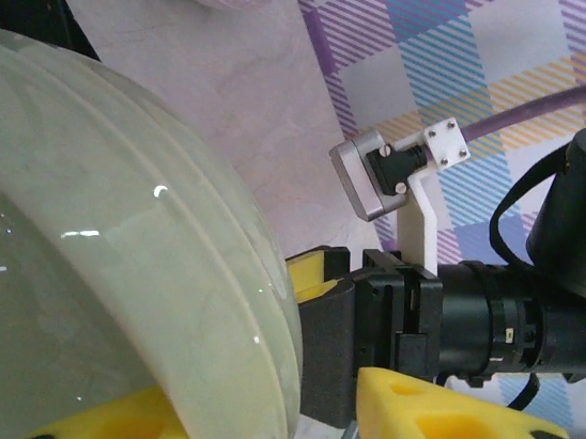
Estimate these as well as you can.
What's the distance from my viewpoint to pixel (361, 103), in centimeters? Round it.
60
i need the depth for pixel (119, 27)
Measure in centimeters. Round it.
27
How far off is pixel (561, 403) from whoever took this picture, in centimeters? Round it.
62
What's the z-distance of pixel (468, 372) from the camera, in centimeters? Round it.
20
